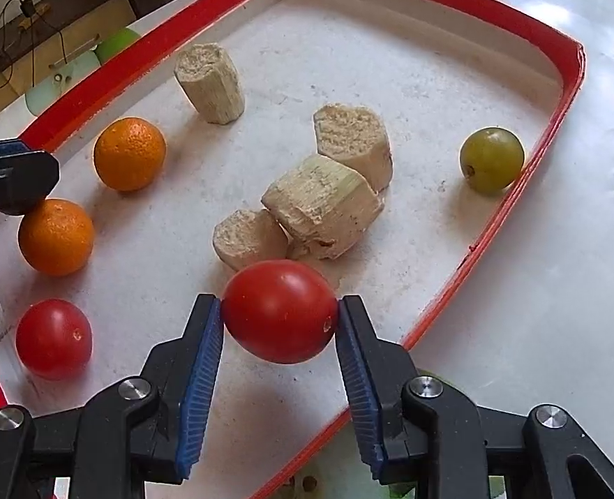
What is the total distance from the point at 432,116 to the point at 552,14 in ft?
0.504

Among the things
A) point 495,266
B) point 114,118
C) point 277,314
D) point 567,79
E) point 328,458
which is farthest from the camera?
point 114,118

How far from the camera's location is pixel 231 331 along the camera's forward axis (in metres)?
0.118

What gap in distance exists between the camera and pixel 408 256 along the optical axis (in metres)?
0.161

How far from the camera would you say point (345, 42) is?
22.7cm

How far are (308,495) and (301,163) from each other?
0.376ft

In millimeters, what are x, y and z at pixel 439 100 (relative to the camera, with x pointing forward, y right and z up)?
(197, 67, 72)

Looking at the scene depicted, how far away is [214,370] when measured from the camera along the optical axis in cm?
10.8

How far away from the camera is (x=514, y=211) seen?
16.6cm

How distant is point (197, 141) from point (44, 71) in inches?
62.72

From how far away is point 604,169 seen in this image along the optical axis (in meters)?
0.167

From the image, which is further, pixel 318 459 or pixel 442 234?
pixel 442 234

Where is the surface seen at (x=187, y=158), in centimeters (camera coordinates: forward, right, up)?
(19.9, -5.8, 4.3)

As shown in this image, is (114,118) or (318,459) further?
(114,118)

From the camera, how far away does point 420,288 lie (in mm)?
155

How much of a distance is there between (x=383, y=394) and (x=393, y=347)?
0.018m

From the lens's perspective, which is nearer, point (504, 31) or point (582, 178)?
point (582, 178)

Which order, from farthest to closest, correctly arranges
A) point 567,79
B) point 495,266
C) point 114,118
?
point 114,118
point 567,79
point 495,266

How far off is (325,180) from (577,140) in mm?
137

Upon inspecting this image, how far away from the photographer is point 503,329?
0.144 metres

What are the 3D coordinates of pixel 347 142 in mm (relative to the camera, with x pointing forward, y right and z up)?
(154, 15, 39)

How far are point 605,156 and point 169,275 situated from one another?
0.690 feet

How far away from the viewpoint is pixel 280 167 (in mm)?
190
